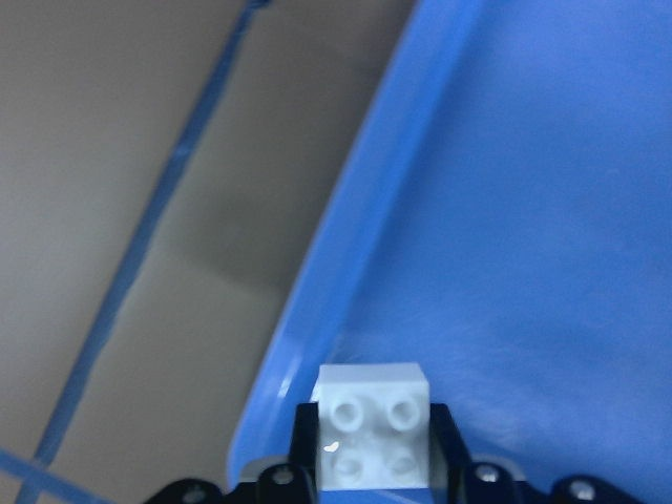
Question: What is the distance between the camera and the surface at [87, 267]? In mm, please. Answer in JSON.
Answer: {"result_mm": 232}

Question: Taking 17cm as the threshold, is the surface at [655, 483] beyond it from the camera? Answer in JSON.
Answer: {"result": true}

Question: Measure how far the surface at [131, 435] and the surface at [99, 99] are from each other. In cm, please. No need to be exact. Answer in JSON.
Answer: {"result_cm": 16}

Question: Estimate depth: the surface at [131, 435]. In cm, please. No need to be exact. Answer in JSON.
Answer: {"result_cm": 23}

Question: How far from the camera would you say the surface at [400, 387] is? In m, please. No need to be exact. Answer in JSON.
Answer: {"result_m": 0.14}

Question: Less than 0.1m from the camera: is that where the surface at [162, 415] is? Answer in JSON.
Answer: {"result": false}

